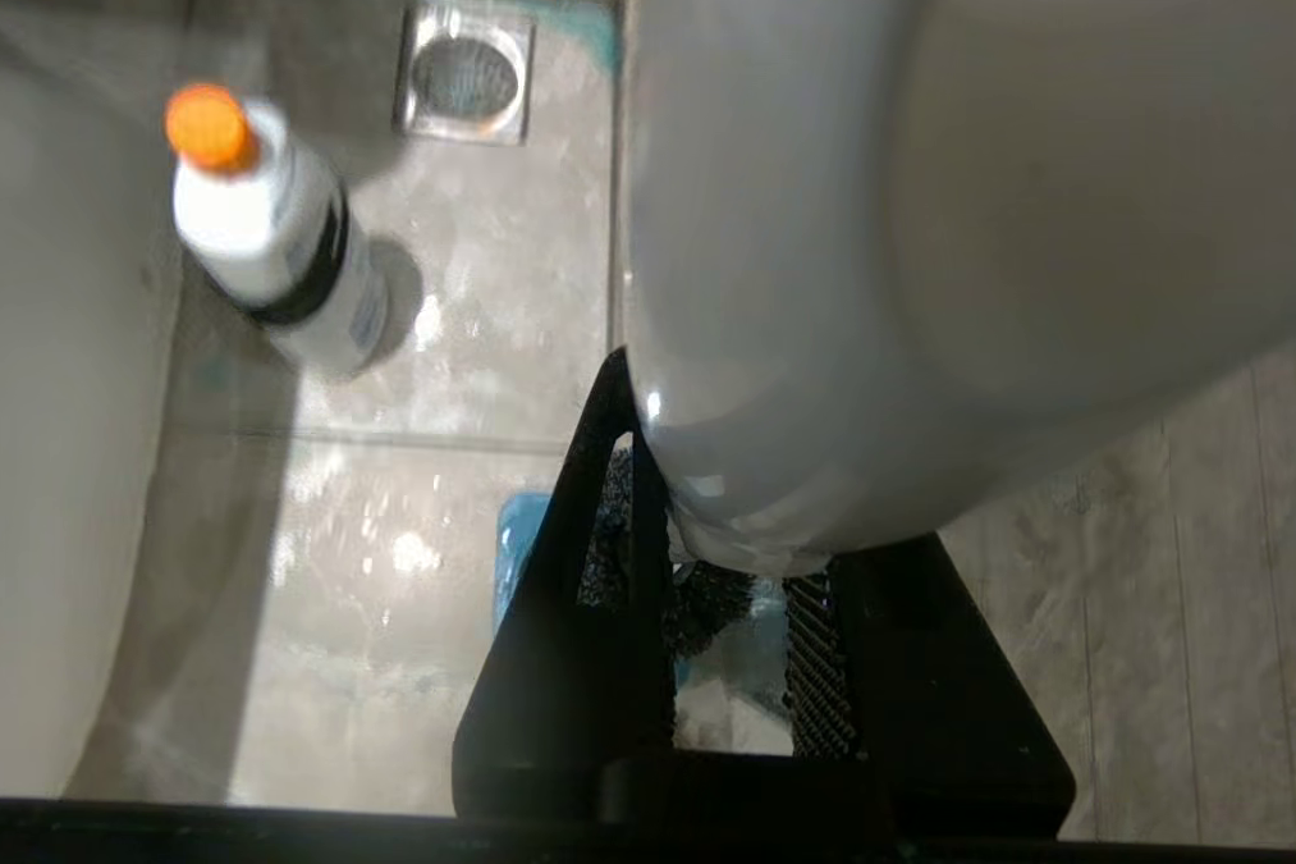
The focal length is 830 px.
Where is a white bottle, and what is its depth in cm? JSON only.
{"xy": [260, 196], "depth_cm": 35.8}
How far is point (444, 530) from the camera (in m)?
0.577
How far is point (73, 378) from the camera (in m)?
0.464
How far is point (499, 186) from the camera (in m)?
0.625
